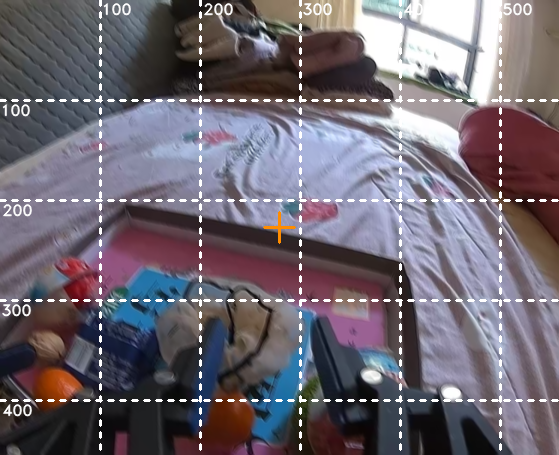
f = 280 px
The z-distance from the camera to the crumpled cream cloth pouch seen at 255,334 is 126 millimeters.
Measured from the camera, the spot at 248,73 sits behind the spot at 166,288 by 851 millimeters.
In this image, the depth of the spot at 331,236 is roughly 310 millimeters.
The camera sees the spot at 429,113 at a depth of 2271 millimeters.
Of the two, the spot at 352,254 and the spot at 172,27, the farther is the spot at 172,27.
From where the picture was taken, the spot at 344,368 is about 77 millimeters away.
